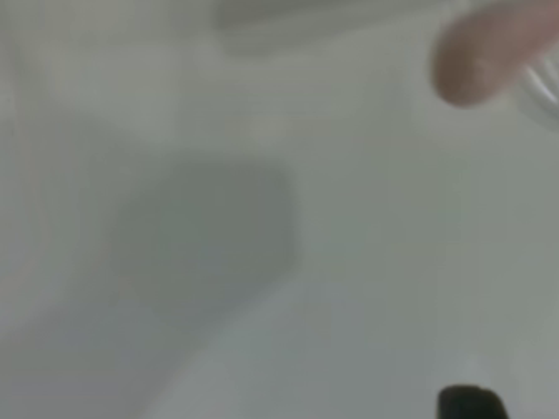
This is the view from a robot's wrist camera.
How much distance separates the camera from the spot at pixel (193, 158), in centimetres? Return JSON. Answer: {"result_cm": 19.0}
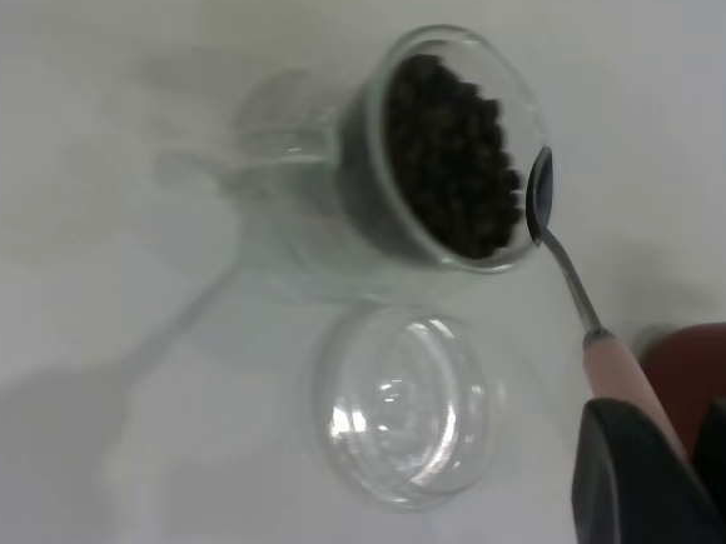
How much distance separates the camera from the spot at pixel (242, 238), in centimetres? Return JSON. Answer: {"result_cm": 30.1}
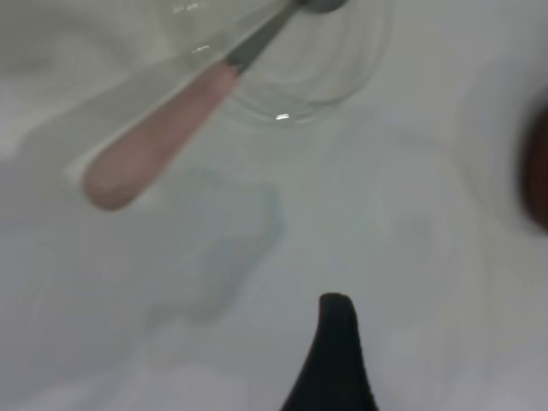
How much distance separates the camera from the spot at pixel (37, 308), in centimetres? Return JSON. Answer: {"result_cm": 17.3}
